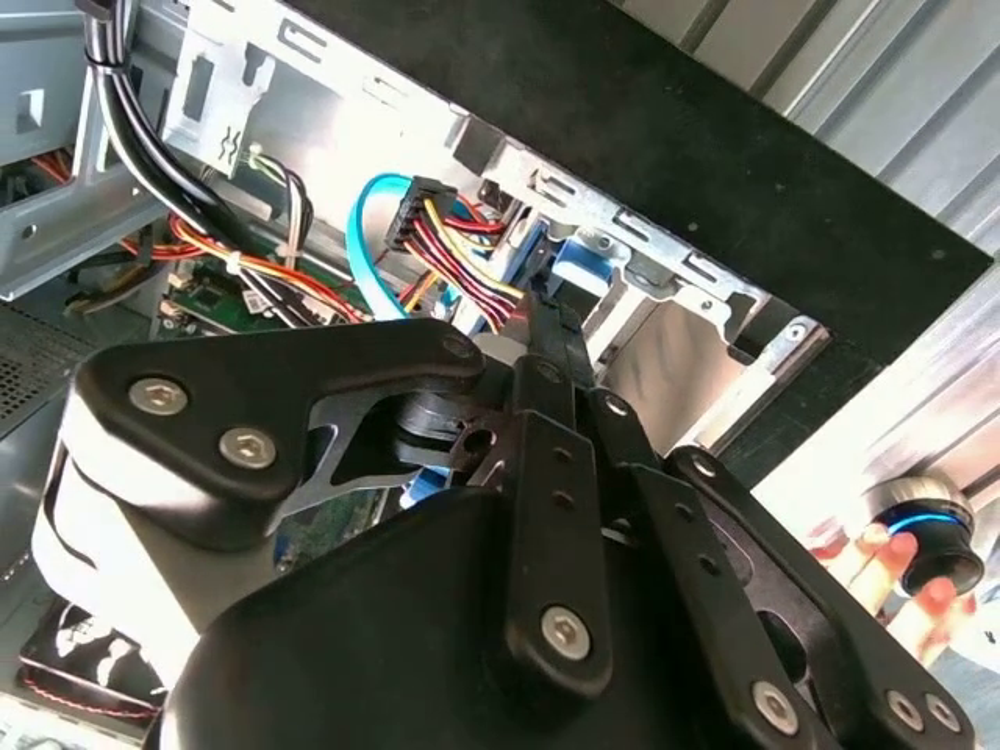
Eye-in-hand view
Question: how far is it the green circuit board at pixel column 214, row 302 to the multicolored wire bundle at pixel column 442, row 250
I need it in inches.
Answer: 8.1 inches.

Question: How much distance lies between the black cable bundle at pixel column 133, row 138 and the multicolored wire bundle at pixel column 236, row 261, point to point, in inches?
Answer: 2.3 inches.

